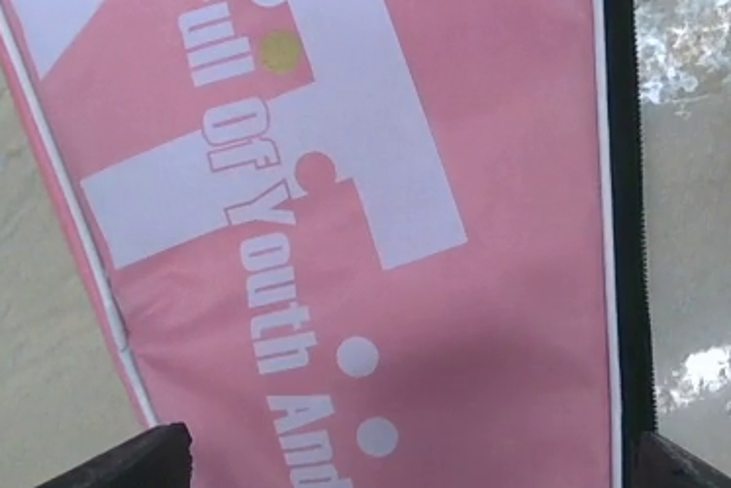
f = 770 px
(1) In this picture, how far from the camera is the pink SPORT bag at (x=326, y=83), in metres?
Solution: 0.207 m.
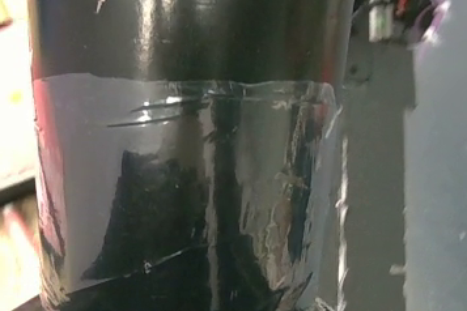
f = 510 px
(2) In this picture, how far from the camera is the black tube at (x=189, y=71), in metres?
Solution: 0.080 m.
